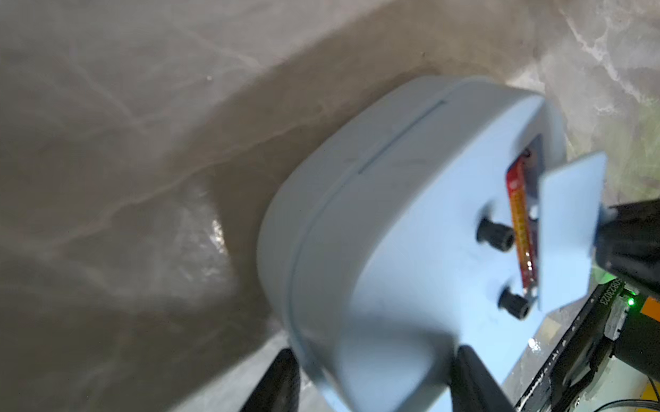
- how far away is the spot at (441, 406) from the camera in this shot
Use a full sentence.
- The z-distance from the camera to the spot at (441, 406) is 99 millimetres.
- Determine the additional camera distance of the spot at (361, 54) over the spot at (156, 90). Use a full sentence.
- Relative to the camera, the spot at (361, 54) is deeper than the spot at (156, 90) by 21 millimetres.
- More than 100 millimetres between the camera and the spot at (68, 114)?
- no
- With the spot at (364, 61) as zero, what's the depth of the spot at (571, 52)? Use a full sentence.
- Taking the spot at (364, 61) as the reference, the spot at (571, 52) is farther away by 59 millimetres.
